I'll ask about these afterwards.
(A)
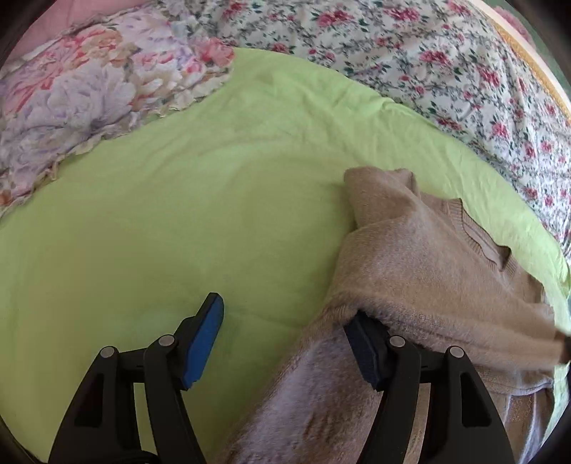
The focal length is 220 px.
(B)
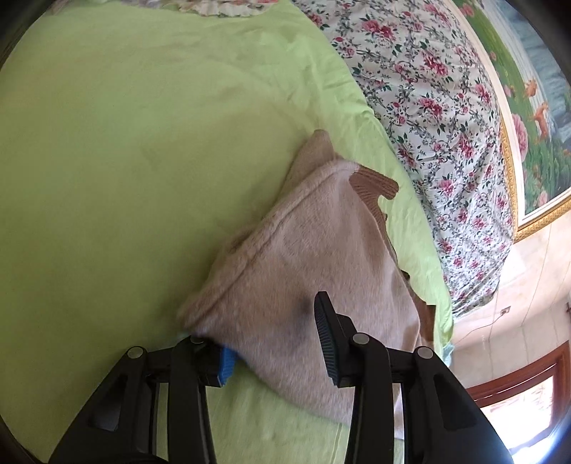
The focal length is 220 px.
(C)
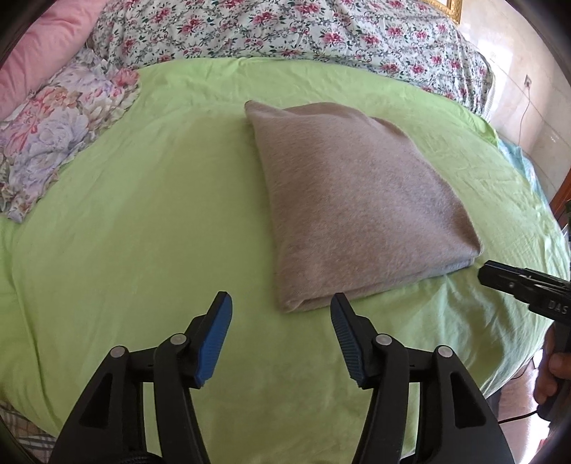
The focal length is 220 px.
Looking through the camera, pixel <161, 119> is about 36 centimeters away.
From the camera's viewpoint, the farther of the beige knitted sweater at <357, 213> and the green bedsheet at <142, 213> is the green bedsheet.
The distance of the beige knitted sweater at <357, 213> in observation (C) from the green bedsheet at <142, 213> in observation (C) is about 22 centimeters.
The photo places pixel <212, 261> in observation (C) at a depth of 19 centimeters.
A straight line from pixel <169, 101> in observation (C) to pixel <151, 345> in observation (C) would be 49 centimeters long.
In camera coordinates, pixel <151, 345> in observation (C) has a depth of 14 centimeters.
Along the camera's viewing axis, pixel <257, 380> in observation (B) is 11 centimeters out.
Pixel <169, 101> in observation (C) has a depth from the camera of 39 centimeters.
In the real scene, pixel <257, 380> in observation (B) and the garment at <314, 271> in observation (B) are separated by 8 centimeters, point to point.
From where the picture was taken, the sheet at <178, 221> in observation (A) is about 16 centimeters away.
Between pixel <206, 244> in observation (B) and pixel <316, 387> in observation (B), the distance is 11 centimeters.
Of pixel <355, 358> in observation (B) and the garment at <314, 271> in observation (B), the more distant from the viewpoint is the garment at <314, 271> in observation (B).
